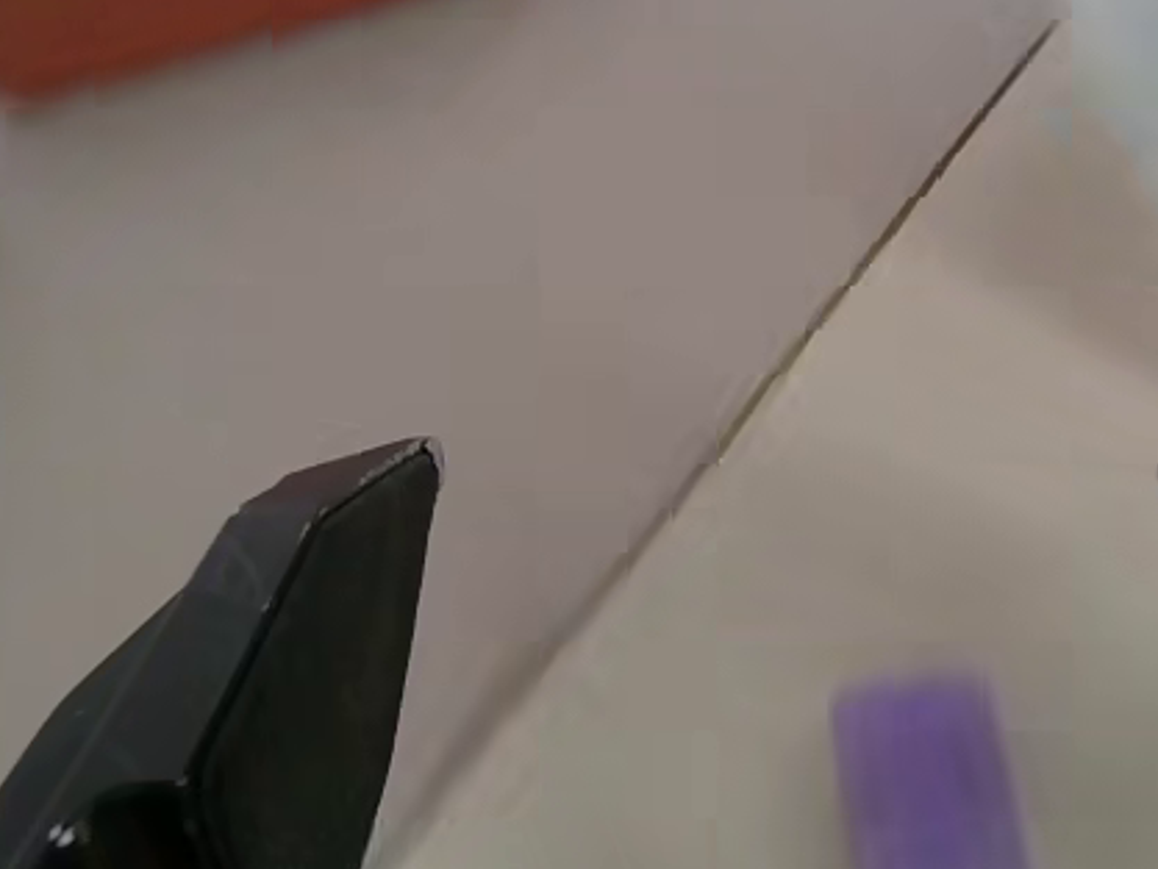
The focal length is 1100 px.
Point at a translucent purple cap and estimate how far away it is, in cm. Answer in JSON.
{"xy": [917, 739], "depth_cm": 16.8}
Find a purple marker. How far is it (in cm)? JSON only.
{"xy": [942, 864], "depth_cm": 15.5}
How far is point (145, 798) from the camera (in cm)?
5.8
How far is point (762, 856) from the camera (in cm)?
18.2
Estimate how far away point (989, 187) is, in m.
0.25
